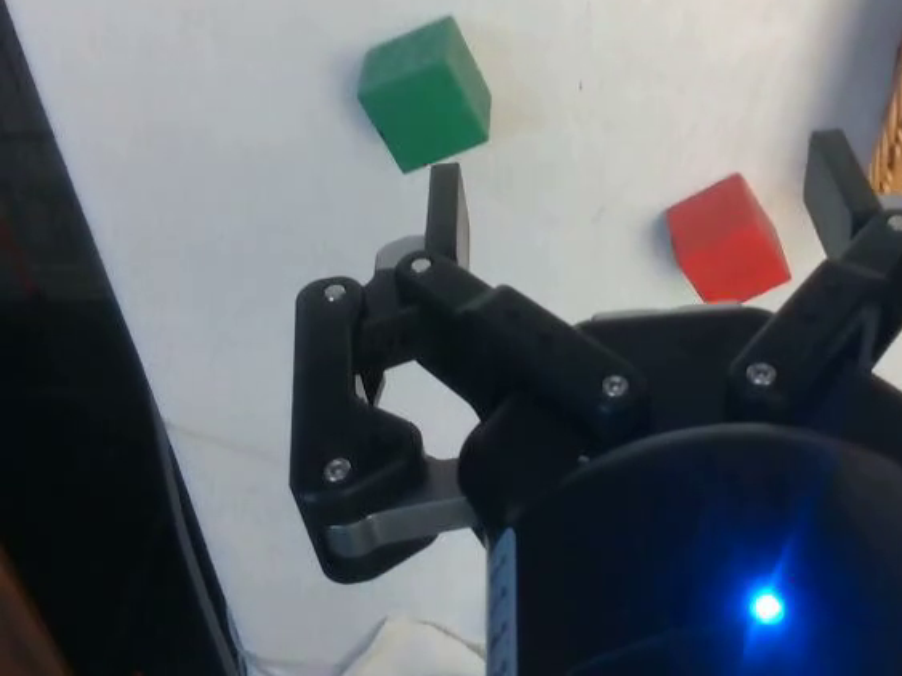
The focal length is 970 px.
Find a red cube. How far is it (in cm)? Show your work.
Pixel: (728, 237)
Opposite edges: (679, 268), (771, 222)
Size in the image = √((771 - 679)² + (268 - 222)²) = 103 px
Real size ≈ 5.8 cm
Distance = focal length × real size / size in the image = 970 × 5.8 / 103 = 54.6 cm
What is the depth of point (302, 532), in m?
0.786
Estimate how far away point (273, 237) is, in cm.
59.6
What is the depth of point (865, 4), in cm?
49.5
